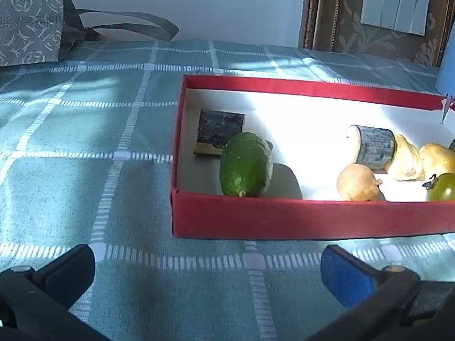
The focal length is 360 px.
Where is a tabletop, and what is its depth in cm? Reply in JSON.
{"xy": [50, 163], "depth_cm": 25.6}
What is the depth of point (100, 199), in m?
0.224
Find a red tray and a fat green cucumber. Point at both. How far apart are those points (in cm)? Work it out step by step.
Red tray: at (355, 224), depth ≈ 19.9 cm
Fat green cucumber: at (246, 171), depth ≈ 19.4 cm
Gap in the image plane ≈ 7.4 cm
Depth gap = 19.9 - 19.4 = 0.5 cm
Straight-line distance = √(gap in the image plane² + depth gap²) = √(7.4² + 0.5²) = 7.4 cm
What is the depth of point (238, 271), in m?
0.187
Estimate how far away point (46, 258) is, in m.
0.179
